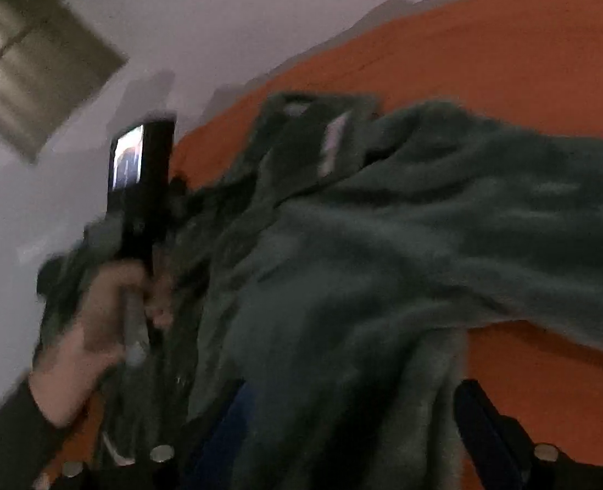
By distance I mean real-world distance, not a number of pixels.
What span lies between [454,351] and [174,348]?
33.8cm

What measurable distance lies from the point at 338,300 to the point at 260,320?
0.274ft

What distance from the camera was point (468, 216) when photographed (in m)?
0.210

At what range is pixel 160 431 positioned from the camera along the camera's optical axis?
328 millimetres

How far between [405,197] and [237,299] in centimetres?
19.3

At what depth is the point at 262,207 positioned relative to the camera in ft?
1.225

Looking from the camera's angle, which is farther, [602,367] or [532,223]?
[532,223]

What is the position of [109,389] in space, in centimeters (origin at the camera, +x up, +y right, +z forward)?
(-21.9, -32.6, 45.5)

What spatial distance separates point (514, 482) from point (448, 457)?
4.14 inches

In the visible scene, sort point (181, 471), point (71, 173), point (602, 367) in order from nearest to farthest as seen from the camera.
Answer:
1. point (181, 471)
2. point (602, 367)
3. point (71, 173)

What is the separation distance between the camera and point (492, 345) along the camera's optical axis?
0.172 metres

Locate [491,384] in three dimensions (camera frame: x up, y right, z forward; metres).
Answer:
(-0.079, 0.108, 0.160)

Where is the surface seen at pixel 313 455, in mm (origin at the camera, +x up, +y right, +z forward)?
(-133, 4, 186)

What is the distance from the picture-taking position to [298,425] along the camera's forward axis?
0.209 metres

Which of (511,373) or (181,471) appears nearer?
(181,471)

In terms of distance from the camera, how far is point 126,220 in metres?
0.261

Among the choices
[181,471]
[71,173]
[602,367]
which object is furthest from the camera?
[71,173]

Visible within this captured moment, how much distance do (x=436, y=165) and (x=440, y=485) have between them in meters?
0.222

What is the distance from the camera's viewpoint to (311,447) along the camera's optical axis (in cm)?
18.9

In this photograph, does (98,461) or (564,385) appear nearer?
(564,385)

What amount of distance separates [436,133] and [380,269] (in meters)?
0.121

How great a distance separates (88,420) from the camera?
0.540 meters

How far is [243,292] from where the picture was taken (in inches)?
13.34
